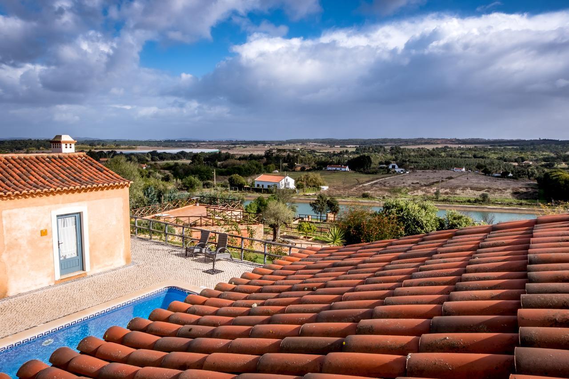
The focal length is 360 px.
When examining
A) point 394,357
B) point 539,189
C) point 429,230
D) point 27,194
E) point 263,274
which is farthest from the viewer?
point 539,189

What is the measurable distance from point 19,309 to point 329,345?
360 inches

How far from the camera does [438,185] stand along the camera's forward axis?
2635 inches

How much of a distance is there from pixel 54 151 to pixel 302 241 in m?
17.1

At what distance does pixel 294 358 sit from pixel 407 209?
723 inches

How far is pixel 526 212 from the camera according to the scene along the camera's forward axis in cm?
4538

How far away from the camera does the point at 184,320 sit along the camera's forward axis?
142 inches

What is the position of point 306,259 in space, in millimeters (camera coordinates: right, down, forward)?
(332, 1075, 5617)

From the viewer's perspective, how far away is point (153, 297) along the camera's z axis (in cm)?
950

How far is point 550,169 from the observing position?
7088 cm

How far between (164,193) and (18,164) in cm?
2021

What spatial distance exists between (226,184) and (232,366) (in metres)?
61.9

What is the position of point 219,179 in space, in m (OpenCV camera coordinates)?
(-12.32, -1.95, 69.44)

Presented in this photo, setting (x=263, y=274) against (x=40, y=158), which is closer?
(x=263, y=274)

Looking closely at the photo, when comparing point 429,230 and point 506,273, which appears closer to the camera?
point 506,273

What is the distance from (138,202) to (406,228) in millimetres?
18521

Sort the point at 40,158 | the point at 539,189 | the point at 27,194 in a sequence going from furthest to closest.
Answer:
the point at 539,189
the point at 40,158
the point at 27,194

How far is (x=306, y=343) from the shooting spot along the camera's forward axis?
2.26 metres

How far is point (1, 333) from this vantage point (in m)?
7.28

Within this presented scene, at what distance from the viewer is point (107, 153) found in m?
78.3

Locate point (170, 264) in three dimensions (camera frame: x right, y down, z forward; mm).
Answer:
(-3743, 2457, 11922)

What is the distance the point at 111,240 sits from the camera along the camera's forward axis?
11203 millimetres
